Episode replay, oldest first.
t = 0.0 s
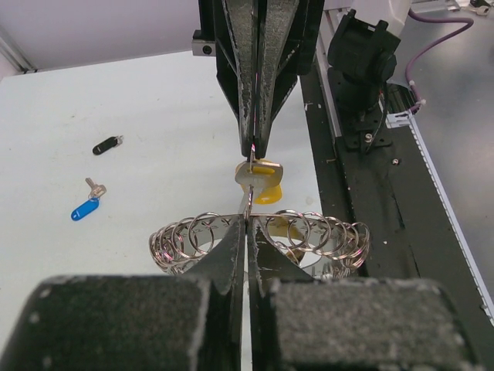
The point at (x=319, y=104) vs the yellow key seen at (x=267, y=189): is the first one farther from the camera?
Yep.
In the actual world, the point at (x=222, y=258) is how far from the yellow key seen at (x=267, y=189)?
Approx. 7.9 centimeters.
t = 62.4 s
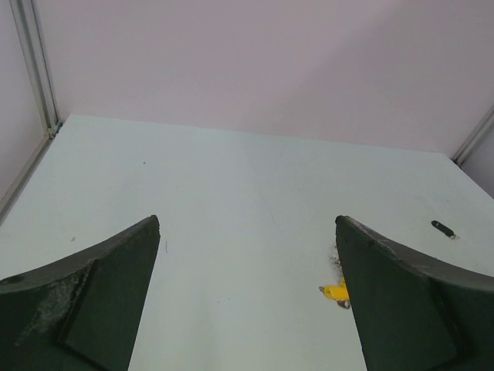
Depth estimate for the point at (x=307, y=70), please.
Approx. 72.3 centimeters.
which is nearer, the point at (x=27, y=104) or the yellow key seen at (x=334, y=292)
The yellow key seen at (x=334, y=292).
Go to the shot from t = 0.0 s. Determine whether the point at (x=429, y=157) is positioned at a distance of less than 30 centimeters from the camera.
Nope.
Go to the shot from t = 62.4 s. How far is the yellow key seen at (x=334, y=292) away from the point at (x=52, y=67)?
Approx. 71.5 centimeters.
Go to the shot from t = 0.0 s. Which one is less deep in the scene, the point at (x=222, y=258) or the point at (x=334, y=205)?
The point at (x=222, y=258).
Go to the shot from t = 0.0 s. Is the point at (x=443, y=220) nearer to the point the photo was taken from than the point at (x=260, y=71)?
Nope.
